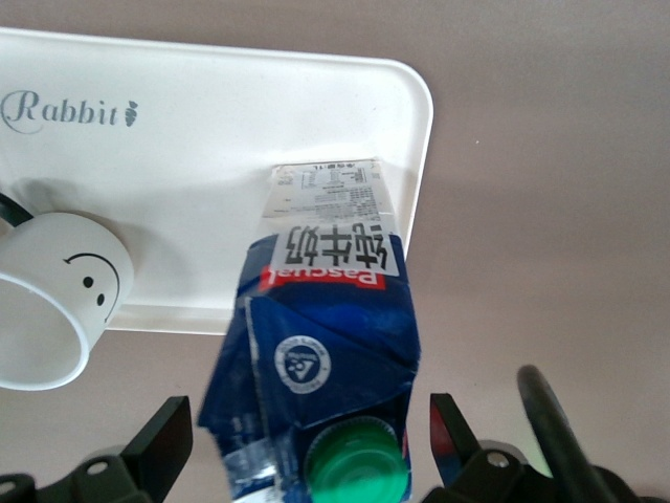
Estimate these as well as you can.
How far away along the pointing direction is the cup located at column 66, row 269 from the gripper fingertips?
about 9.2 cm

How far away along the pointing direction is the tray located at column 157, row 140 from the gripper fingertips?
about 12.5 cm

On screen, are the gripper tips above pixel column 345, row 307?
no

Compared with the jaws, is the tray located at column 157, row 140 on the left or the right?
left

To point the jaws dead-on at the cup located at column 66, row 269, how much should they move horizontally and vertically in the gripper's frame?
left by 15.6 cm; up by 3.9 cm

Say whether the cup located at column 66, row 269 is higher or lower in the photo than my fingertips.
higher

